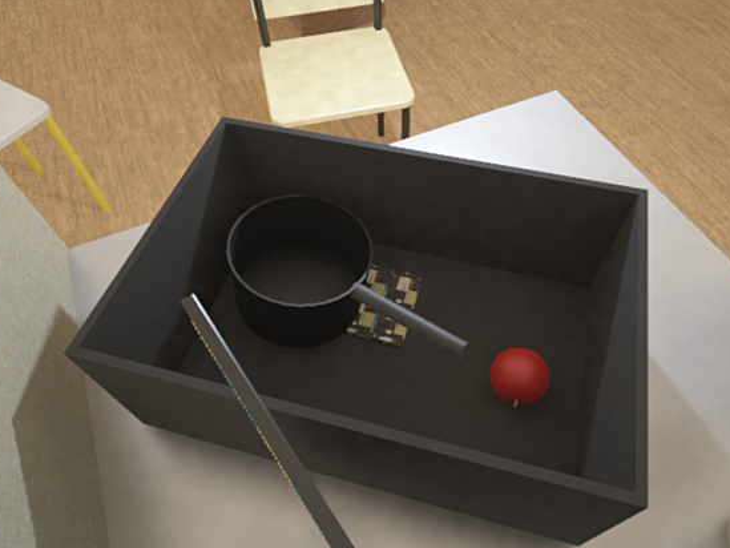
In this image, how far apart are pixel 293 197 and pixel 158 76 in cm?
206.0

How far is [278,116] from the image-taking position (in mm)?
1603

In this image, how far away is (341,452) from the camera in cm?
60.1

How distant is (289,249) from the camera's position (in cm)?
88.8

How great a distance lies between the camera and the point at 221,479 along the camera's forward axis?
2.352ft

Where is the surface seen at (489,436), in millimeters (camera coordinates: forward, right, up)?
(727, 171, -223)

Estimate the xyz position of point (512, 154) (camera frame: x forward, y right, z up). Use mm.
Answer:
(1043, 288, 232)

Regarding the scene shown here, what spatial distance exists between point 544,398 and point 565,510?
229 millimetres

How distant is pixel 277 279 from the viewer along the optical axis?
0.849 meters

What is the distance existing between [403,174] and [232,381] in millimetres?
556

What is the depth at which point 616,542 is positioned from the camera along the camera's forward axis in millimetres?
647

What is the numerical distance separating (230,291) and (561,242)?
1.726 feet

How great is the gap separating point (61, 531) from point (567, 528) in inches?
21.71

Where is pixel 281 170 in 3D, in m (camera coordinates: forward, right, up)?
(0.846, -0.130, 0.161)

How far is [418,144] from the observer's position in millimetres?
1072

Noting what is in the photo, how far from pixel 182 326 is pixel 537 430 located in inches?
20.73

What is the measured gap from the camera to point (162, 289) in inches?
28.56

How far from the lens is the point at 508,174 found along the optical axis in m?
0.717
